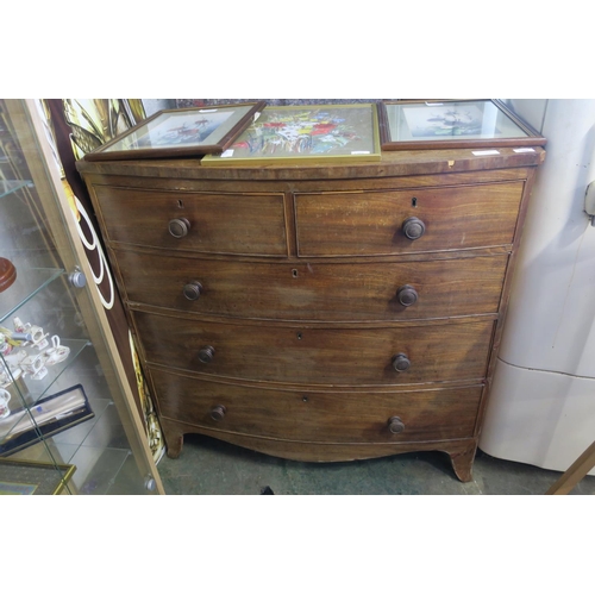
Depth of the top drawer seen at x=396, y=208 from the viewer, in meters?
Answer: 1.46 m
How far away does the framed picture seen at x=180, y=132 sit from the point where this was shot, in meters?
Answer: 1.68 m
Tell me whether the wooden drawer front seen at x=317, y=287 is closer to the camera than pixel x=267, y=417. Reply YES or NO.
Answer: YES
